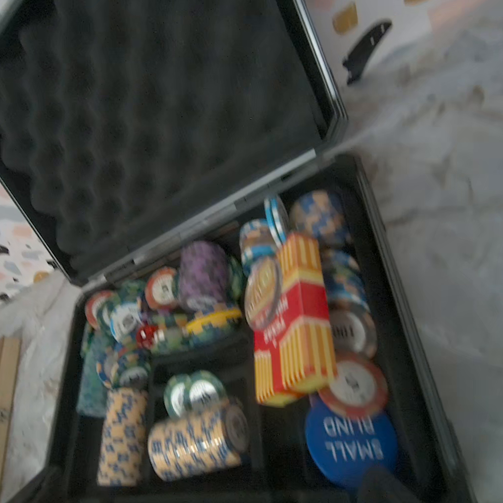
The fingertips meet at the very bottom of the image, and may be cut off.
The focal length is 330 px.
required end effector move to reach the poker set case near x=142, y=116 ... left: 64 millimeters, up: 88 millimeters, forward: 261 millimeters
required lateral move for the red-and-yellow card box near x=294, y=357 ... right
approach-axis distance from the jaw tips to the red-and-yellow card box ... 95 millimeters
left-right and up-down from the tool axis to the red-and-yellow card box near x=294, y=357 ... right: 46 millimeters, down: 28 millimeters
